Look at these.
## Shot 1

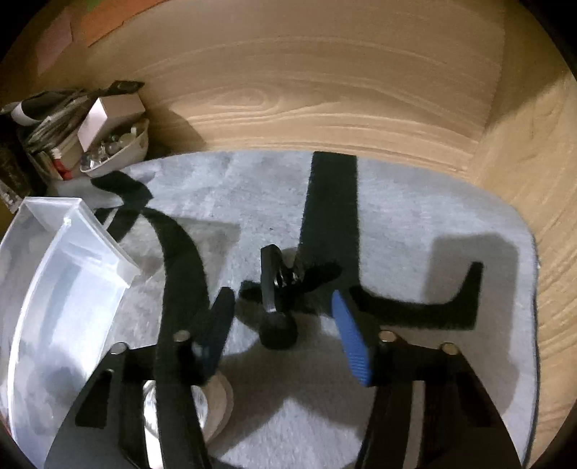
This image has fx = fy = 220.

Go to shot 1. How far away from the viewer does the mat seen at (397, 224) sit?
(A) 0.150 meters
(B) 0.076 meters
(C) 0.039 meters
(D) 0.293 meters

(A)

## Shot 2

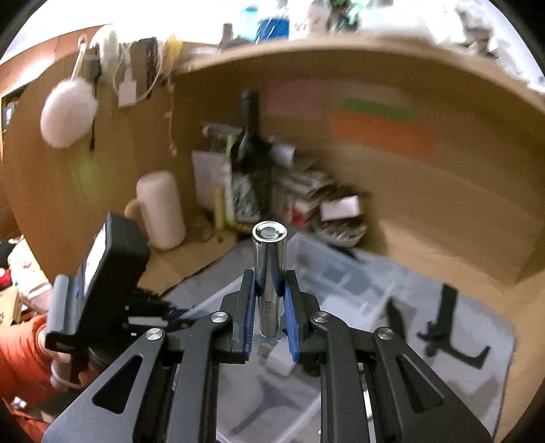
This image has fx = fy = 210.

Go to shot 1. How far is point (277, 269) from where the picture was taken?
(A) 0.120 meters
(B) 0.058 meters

(A)

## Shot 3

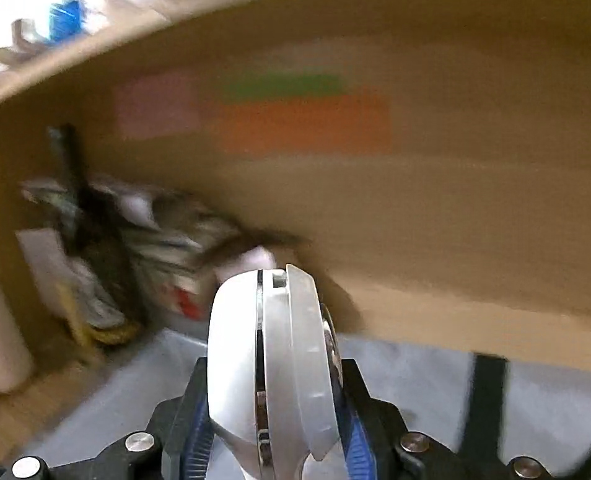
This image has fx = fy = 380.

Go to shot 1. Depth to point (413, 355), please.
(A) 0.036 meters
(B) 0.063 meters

(B)

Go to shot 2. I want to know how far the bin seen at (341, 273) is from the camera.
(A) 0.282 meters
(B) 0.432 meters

(A)

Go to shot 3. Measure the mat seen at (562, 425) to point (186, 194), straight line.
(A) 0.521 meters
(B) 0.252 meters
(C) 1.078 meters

(A)

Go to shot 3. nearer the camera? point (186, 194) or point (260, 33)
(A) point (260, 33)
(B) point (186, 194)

(A)

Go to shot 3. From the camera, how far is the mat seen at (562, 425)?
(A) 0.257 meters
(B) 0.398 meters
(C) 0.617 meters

(A)

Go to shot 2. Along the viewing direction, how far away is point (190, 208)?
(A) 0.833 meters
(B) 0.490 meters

(B)

